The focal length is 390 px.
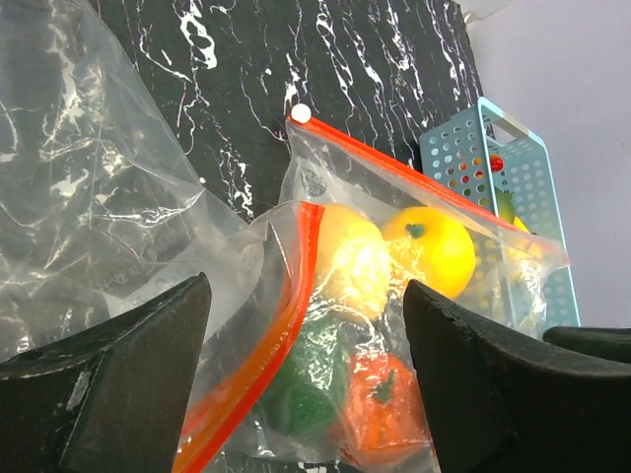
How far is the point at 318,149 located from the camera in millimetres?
323

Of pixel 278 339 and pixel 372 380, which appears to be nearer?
pixel 278 339

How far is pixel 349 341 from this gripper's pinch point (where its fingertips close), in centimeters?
9.6

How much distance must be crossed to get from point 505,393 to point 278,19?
0.366 metres

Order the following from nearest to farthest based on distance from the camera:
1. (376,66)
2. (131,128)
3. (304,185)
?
(131,128) → (304,185) → (376,66)

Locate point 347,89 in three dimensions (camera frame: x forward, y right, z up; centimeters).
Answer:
(39.7, 4.0, 15.5)

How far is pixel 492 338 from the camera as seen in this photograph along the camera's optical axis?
8.7 centimetres

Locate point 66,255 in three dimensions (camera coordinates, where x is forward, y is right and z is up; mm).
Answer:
(203, -128, -9)

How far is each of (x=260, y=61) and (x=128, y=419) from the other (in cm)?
30.4

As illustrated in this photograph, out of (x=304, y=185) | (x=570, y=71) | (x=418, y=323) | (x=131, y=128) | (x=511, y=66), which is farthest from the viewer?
(x=511, y=66)

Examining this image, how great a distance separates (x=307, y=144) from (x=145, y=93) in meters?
0.130

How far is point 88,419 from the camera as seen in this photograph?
0.229ft

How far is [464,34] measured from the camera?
0.649 meters

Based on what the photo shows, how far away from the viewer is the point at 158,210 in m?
0.241

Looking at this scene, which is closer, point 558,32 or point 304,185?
point 304,185

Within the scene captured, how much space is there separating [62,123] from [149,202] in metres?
0.062

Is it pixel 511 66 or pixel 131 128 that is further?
pixel 511 66

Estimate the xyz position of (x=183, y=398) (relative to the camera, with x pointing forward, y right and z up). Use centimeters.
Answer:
(12.2, -4.0, -5.1)

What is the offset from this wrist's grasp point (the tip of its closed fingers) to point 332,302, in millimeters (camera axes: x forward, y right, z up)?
(80, 16, -18)

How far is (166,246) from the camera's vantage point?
24.0 centimetres

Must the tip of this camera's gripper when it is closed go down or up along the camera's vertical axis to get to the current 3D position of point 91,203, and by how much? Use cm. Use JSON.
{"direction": "up", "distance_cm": 3.9}

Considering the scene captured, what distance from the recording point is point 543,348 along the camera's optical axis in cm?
8.2

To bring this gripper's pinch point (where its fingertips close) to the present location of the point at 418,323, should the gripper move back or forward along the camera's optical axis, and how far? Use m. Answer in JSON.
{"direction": "back", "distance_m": 0.022}

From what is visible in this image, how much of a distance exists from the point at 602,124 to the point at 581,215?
144mm

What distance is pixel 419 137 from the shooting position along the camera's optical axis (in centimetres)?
46.4

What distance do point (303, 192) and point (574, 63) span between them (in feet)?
1.953

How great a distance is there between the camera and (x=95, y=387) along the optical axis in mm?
72
